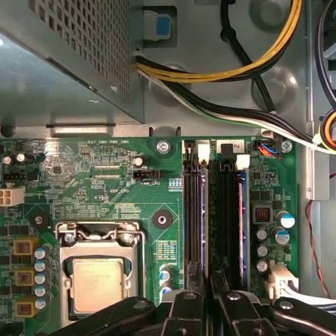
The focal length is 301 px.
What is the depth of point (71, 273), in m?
0.176
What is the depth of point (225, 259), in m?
0.159
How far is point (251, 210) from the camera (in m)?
0.170
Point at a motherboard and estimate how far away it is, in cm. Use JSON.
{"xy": [98, 178], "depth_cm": 18.0}
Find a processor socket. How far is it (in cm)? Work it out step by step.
Location: (101, 276)
Endpoints: (60, 274), (145, 268)
Size in pixels = sqrt((145 - 60)^2 + (274 - 268)^2) = 85 px
Physical size: about 5.0 cm
Depth = focal length * physical size / size in pixels = 301 * 5.0 / 85 = 17.7 cm
